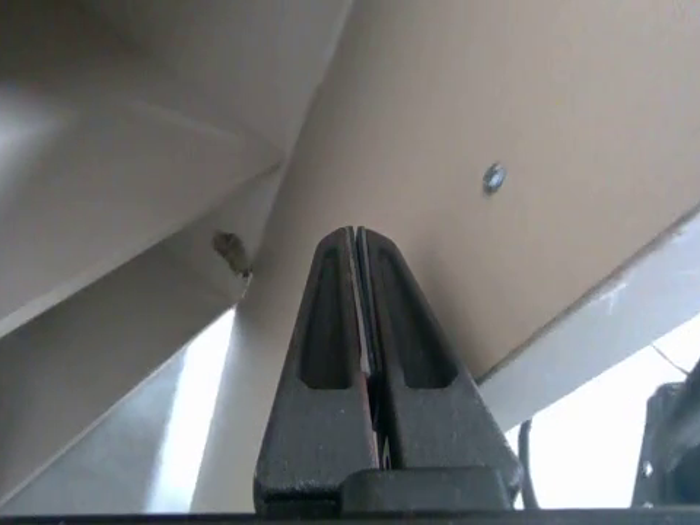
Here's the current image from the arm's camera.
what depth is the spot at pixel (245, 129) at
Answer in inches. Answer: 19.5 in
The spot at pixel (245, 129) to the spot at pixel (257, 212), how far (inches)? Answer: 3.7 in
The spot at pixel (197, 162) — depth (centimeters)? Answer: 44.9 cm
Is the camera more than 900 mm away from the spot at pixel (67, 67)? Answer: No
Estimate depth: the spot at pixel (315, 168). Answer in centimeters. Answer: 39.3 cm
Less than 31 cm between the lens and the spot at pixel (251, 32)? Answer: No
